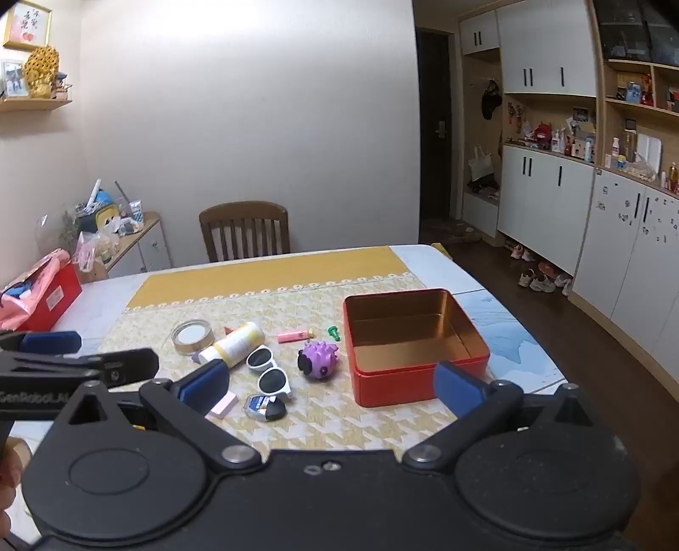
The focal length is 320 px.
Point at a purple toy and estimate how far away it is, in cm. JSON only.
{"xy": [317, 360], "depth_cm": 42.0}
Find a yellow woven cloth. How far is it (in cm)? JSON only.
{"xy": [232, 278], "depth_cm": 73.5}
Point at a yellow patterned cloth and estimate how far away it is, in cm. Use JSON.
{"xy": [324, 418], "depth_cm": 37.8}
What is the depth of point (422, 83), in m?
2.586
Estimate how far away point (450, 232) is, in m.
2.912
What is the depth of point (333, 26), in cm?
105.3
